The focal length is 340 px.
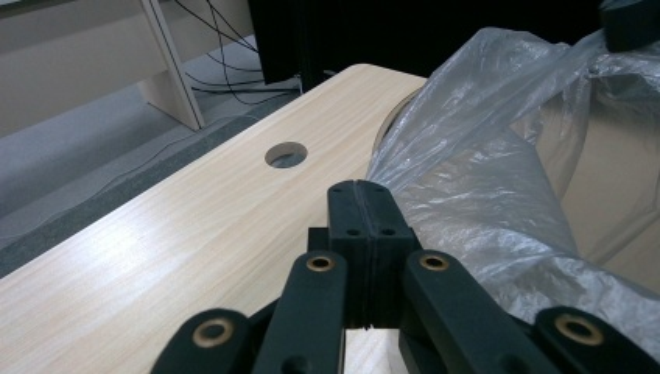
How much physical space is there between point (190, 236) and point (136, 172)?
1.366 m

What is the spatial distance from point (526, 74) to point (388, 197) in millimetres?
121

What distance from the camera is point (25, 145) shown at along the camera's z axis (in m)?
1.716

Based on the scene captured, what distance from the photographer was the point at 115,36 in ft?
4.160

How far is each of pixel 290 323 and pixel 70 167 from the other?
1.911 m

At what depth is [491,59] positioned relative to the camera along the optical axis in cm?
16.6

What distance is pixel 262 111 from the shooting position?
68.72 inches

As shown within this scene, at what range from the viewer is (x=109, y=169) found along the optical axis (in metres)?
1.506

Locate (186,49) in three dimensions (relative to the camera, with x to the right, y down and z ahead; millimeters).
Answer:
(-632, -610, 1477)

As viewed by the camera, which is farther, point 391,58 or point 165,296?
point 391,58

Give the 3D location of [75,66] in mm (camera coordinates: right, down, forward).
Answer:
(-925, -442, 1217)

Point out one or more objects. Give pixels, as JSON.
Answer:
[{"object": "bag film", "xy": [483, 156]}]

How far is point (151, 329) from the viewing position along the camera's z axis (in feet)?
0.830

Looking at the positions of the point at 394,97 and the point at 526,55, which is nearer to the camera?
the point at 526,55

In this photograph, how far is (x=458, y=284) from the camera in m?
0.065

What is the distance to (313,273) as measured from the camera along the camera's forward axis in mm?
68

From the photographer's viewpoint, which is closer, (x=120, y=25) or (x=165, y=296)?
(x=165, y=296)

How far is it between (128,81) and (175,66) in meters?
0.199
